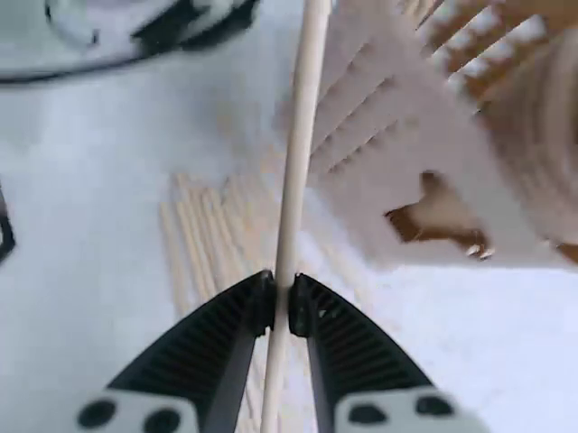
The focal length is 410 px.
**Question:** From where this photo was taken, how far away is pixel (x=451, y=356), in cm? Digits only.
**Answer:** 33.5

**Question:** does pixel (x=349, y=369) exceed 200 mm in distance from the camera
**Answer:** no

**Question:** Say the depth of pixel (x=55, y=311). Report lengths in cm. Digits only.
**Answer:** 25.0

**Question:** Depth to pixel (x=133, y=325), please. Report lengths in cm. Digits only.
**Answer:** 26.3

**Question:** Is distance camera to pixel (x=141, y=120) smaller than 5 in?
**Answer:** no

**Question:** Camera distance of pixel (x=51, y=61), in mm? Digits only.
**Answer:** 271

